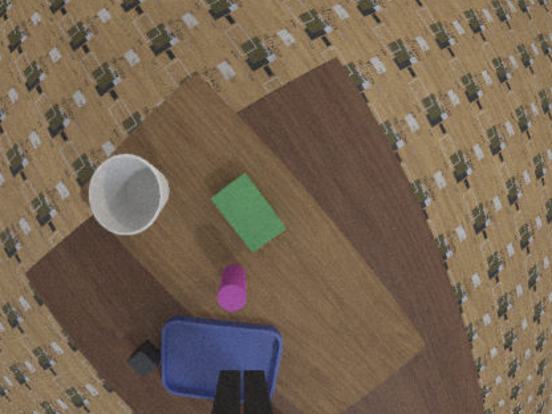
(1) How far does the tray at (214, 352) lie from the point of view of this shot? Round it. Tell me briefly.
Solution: Maybe 44 cm.
(2) Quick one: depth of the cup at (128, 194)? Round it. Tell me briefly.
Solution: 41 cm, roughly.
(3) Which is the more distant of the cube at (145, 358) and the spot at pixel (396, 388)? Answer in a sentence.
Solution: The spot at pixel (396, 388) is farther.
(4) From the camera, how far is the block at (248, 212)? Round it. Tell me briefly.
Solution: 40 cm from the camera.
